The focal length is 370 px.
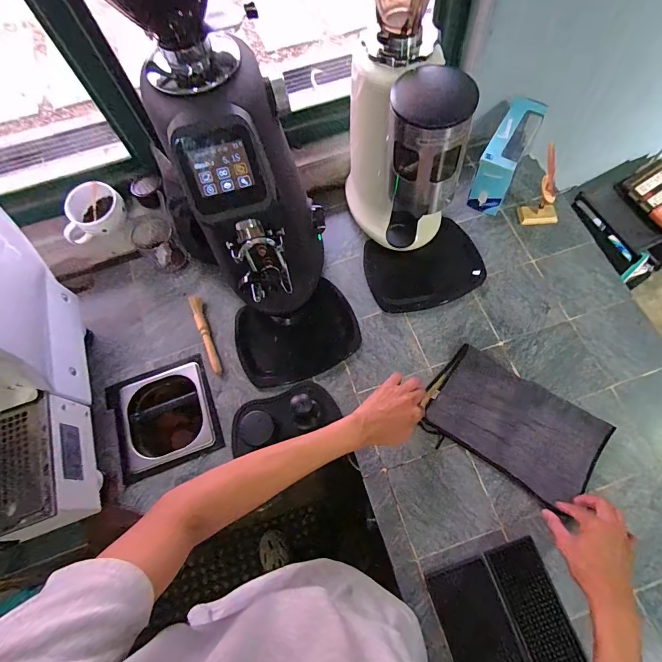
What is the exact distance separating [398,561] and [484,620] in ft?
0.508

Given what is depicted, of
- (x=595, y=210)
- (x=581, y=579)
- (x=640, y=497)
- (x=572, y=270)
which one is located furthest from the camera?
(x=595, y=210)

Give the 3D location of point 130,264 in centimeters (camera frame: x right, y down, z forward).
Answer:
(-46.4, -14.7, 92.0)

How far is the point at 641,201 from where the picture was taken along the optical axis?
1.099m

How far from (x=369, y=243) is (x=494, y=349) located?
0.362 metres

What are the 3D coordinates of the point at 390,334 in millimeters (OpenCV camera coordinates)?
(125, 13, 751)

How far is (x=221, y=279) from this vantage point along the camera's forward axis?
0.843 metres

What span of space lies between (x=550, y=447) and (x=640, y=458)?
156 millimetres

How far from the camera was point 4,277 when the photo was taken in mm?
674

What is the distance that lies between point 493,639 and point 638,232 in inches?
45.82

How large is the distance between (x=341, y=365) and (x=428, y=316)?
21.0 centimetres

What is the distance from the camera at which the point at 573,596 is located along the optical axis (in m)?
0.513

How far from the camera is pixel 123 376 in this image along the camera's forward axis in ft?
2.565

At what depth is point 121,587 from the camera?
1.017 ft

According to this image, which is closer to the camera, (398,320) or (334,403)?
(334,403)

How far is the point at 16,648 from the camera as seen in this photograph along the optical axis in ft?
0.785

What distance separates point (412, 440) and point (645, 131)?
4.498ft

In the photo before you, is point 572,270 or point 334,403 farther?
point 572,270

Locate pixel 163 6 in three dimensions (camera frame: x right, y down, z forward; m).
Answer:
(-0.180, -0.352, 0.454)

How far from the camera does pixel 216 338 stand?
2.581ft

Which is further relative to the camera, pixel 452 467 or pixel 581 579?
pixel 452 467

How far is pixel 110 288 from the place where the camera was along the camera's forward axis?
2.953 feet

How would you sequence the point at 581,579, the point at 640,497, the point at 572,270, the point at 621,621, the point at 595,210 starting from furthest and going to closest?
1. the point at 595,210
2. the point at 572,270
3. the point at 640,497
4. the point at 581,579
5. the point at 621,621
